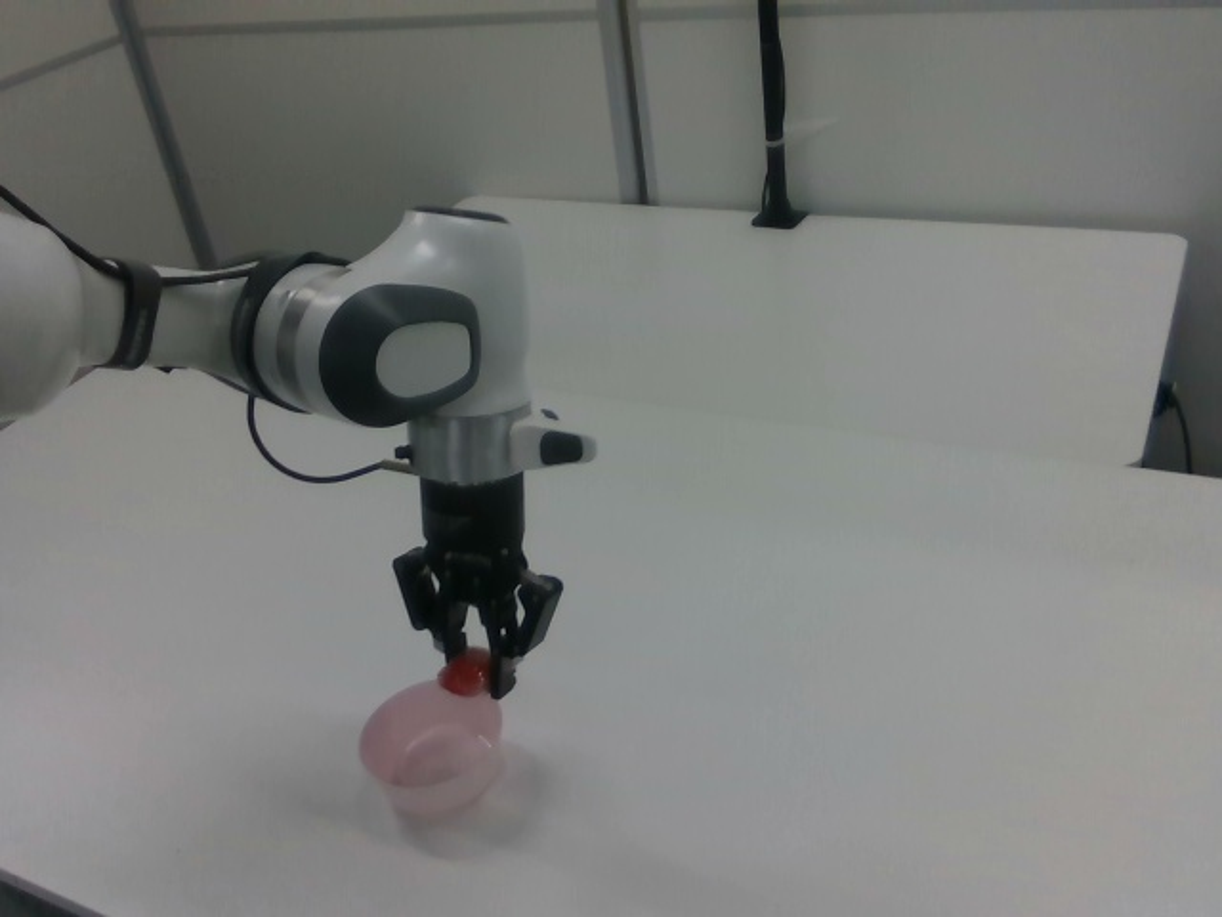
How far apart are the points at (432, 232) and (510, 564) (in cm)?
24.1
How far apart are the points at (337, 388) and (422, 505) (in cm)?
15.2
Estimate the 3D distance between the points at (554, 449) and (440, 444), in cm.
8.1
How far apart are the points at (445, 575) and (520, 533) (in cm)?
6.4
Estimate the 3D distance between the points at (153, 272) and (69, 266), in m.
0.15
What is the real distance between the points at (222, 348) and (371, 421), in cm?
11.9
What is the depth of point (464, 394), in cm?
76.8
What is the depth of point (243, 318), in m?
0.74
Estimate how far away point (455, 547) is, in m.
0.81
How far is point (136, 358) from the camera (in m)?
0.70
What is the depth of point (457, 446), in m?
0.78
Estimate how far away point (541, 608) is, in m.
0.82
